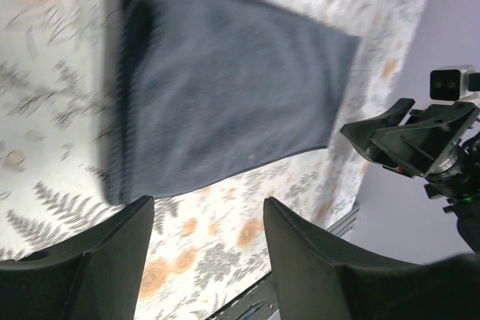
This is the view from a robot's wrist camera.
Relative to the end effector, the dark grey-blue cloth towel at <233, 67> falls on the right.
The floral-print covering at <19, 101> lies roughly 0.103m from the fingertips.
